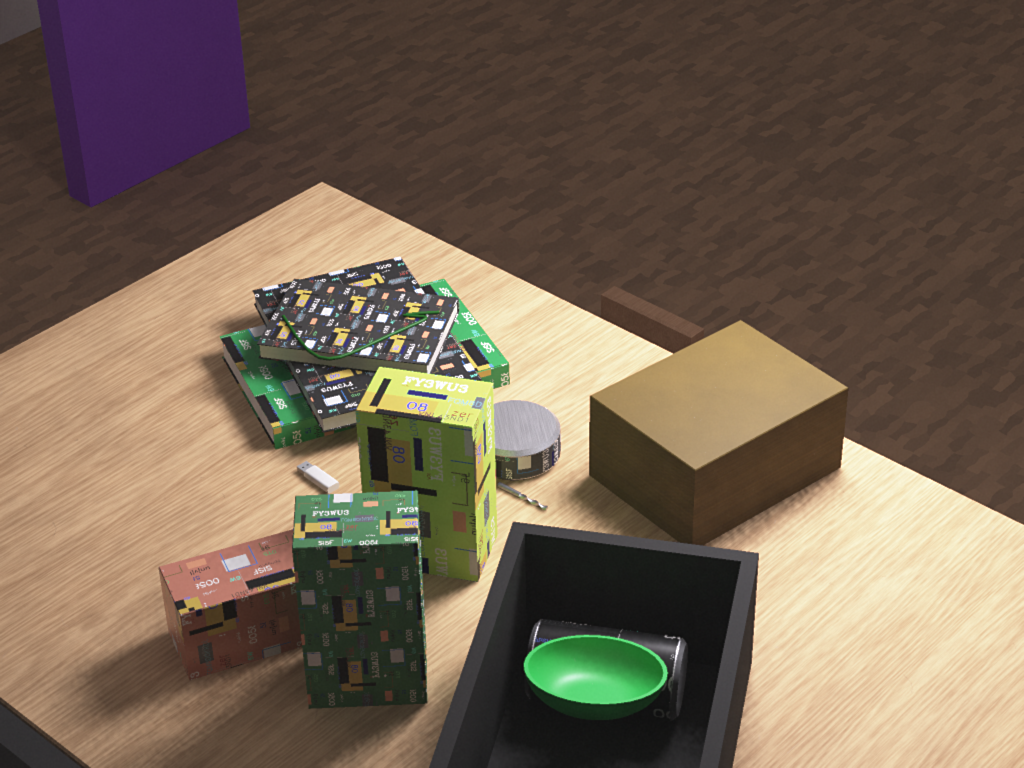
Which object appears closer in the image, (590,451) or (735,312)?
(590,451)

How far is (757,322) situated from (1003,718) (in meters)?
2.006

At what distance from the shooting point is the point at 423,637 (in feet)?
5.480

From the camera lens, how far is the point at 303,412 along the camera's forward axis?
6.532ft

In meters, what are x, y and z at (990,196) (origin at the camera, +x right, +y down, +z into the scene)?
(0.901, -0.353, 3.981)

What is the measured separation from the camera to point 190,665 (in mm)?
1731

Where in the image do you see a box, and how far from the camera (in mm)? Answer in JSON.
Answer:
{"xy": [360, 598], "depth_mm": 1643}

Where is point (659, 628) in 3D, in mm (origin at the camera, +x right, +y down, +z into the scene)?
(121, 200, 1728)

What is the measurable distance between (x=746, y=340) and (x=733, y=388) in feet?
0.251

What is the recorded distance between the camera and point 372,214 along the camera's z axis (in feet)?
7.624

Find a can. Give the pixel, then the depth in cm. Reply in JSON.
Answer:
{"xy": [525, 439], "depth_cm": 193.6}

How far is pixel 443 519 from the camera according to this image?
70.82 inches

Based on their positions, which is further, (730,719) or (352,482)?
(352,482)

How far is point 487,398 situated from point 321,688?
0.909 feet

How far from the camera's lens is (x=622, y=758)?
1.657 m

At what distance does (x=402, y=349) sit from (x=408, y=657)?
41.4 cm

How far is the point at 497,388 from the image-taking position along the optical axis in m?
2.060

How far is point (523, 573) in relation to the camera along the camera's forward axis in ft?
5.625

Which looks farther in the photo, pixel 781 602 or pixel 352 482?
pixel 352 482
